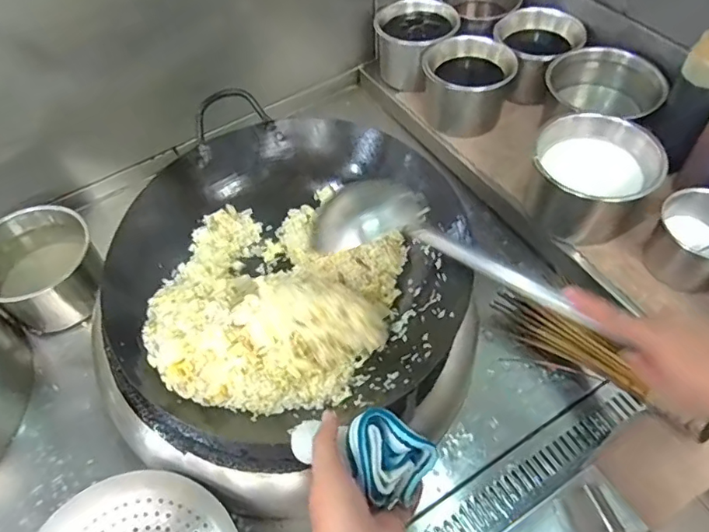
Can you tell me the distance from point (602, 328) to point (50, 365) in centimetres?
74.8

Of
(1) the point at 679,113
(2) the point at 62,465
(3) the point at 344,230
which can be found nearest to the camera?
(3) the point at 344,230

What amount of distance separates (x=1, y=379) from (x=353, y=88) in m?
0.796

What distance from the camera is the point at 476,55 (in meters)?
0.898

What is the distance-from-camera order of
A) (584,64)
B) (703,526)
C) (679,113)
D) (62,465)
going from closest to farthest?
1. (62,465)
2. (679,113)
3. (584,64)
4. (703,526)

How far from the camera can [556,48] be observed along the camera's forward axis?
950 mm

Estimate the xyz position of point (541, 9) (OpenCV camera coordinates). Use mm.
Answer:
(335, -460, 939)

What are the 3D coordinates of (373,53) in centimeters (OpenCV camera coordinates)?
(3.8, -42.8, 104.5)

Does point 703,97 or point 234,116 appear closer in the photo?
point 703,97

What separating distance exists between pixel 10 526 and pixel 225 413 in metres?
0.372

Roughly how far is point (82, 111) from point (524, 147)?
0.764 meters

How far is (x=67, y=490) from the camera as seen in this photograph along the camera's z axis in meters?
0.679

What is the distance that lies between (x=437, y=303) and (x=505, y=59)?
0.501 metres

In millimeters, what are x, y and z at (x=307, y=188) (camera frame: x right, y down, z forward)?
(-68, -112, 747)

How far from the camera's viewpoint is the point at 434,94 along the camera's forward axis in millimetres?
929

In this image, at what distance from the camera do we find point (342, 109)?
3.423ft

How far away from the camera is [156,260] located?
675mm

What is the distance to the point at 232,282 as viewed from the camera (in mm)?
677

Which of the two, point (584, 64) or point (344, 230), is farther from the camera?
point (584, 64)

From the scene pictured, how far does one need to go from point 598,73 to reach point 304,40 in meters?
0.530

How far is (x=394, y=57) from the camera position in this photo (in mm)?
984

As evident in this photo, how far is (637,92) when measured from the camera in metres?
0.836

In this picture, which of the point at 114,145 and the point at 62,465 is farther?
the point at 114,145
